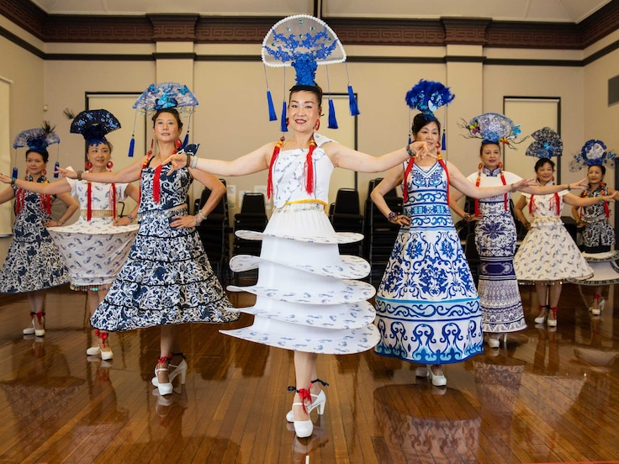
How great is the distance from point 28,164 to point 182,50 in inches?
191

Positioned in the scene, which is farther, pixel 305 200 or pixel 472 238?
pixel 472 238

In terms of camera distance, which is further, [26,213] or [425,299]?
[26,213]

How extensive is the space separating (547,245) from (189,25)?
658 centimetres

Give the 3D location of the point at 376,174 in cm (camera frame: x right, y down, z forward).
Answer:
(111, -96, 928)

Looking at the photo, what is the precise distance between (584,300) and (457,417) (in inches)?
188

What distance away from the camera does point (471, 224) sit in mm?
7713

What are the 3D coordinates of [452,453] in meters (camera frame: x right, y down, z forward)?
(0.59, 0.91, 2.30)

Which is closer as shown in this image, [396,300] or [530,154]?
[396,300]

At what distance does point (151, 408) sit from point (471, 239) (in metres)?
5.93

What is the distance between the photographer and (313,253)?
99.8 inches

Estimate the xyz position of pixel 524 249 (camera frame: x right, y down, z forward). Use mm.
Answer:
(1968, 158, 5131)

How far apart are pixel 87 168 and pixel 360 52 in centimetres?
629

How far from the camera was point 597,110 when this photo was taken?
8.97 metres

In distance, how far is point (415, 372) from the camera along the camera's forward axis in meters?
3.52

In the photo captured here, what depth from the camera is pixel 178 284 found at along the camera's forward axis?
2996 mm

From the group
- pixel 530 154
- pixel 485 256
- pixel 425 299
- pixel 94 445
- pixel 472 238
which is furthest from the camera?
pixel 472 238

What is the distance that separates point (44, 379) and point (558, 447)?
9.39 feet

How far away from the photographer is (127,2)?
29.1 ft

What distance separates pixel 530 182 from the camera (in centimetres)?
359

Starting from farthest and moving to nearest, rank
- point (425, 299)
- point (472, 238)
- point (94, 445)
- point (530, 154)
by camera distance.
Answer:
1. point (472, 238)
2. point (530, 154)
3. point (425, 299)
4. point (94, 445)

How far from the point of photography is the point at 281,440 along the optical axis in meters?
2.45

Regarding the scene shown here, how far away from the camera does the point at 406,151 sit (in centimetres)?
258
